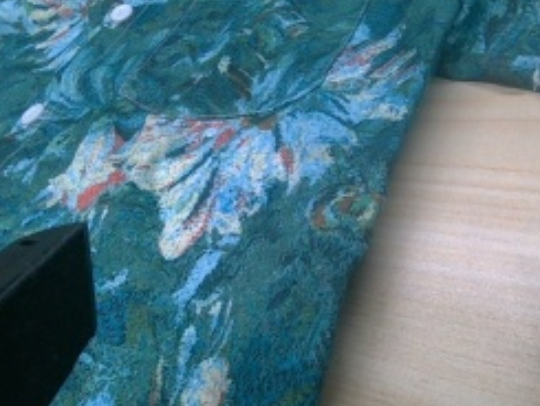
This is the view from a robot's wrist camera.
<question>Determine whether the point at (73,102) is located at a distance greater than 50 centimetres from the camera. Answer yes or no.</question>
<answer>No</answer>
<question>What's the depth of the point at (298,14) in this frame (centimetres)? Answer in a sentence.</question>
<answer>The z-distance from the camera to the point at (298,14) is 20.2 centimetres.</answer>
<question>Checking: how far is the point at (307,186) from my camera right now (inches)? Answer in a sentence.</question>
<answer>The range from the camera to the point at (307,186) is 5.2 inches.</answer>
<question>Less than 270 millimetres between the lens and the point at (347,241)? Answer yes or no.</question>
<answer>Yes</answer>
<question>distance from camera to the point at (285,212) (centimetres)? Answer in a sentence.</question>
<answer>The point at (285,212) sits 13.0 centimetres from the camera.</answer>
